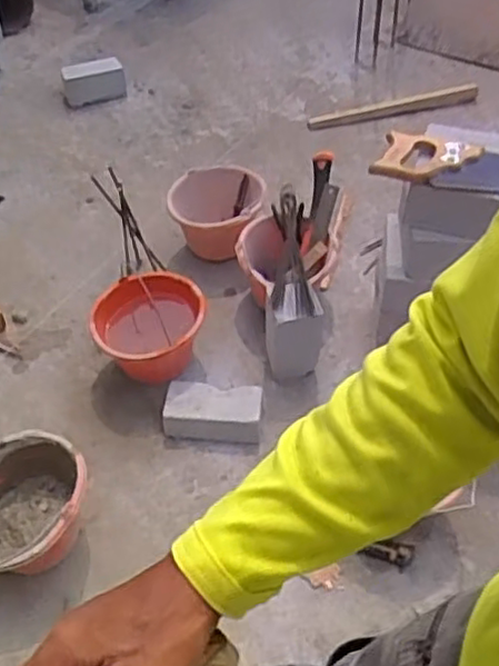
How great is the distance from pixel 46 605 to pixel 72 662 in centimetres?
104.2

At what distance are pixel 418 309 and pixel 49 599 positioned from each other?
1147 millimetres

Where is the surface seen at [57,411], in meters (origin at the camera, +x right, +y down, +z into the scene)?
(-0.428, 0.175, 1.576)

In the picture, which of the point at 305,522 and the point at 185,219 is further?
the point at 185,219

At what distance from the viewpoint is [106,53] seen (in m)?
2.522

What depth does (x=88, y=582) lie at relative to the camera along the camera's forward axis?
1357 mm

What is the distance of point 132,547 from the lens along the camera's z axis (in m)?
1.390

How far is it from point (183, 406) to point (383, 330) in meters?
0.435

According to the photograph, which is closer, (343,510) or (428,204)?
(343,510)

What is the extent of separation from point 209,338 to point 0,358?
49.4 cm

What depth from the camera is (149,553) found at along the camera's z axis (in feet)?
4.564

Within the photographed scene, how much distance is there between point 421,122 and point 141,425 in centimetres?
136.4

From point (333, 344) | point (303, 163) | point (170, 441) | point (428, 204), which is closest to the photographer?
point (428, 204)

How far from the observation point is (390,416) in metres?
0.387

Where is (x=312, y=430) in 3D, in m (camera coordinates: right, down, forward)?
(0.036, 0.055, 0.413)

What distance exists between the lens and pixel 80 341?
173.5cm

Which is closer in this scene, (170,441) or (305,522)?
(305,522)

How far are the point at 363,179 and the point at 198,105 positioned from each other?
2.245 feet

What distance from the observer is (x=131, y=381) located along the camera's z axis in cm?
160.2

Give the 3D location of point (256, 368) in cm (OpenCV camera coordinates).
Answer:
(1.4, 7.8, 159.8)

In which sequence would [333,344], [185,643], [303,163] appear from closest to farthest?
[185,643]
[333,344]
[303,163]

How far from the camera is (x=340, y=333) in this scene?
169.3 cm

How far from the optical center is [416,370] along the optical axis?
1.260 feet
